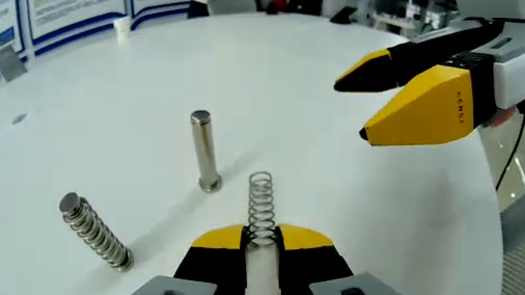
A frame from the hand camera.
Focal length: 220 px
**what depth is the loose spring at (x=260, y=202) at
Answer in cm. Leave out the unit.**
13.6

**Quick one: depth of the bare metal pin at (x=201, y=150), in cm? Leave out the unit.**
12.9

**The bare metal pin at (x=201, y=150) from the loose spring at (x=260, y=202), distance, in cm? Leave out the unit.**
5.1

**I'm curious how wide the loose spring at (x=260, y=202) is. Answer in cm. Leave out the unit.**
1.6

